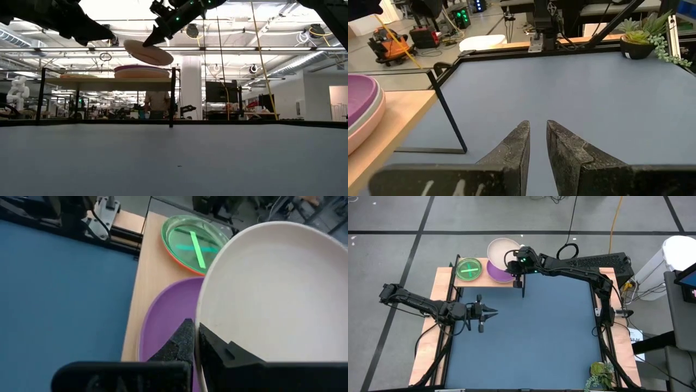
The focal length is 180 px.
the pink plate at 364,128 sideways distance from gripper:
6.8 inches to the left
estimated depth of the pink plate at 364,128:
7.0 inches
